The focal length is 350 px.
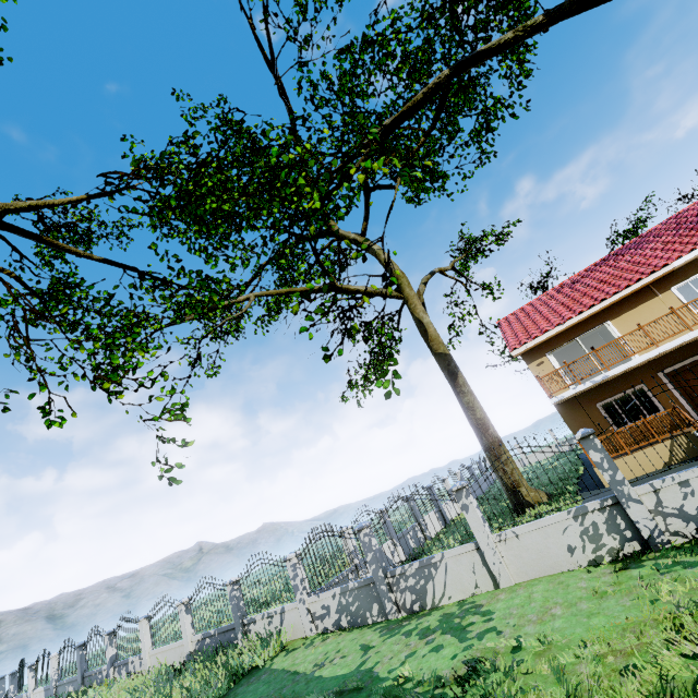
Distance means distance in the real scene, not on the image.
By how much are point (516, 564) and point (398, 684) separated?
3.85 m

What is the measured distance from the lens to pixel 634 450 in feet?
45.3

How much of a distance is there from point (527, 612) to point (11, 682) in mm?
33171

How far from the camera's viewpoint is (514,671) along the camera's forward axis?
4859 mm

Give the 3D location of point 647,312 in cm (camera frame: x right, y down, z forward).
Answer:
(1319, -162, 1543)

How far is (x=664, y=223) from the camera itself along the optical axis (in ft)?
62.4

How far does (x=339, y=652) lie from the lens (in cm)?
834

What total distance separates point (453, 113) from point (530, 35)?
268 inches

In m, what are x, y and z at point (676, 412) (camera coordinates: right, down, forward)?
(13.57, 2.64, 14.45)

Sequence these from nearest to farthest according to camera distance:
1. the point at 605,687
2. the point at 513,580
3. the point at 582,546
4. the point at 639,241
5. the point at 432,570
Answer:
the point at 605,687 → the point at 582,546 → the point at 513,580 → the point at 432,570 → the point at 639,241

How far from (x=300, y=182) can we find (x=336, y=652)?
407 inches

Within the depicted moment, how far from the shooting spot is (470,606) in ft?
25.1

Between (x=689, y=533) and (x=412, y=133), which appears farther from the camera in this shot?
(x=412, y=133)

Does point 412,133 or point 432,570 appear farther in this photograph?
point 412,133

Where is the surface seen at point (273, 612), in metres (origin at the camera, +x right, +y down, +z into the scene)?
(-2.53, 8.81, 11.67)

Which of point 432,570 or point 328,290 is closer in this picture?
point 432,570

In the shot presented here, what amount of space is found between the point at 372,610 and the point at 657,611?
732 centimetres

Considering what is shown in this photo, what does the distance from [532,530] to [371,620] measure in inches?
208

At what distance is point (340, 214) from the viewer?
19.8 feet

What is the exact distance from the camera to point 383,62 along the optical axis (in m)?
10.1

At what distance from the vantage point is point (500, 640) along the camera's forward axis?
578cm

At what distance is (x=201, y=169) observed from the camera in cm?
935

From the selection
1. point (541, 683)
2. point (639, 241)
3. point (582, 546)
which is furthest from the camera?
point (639, 241)
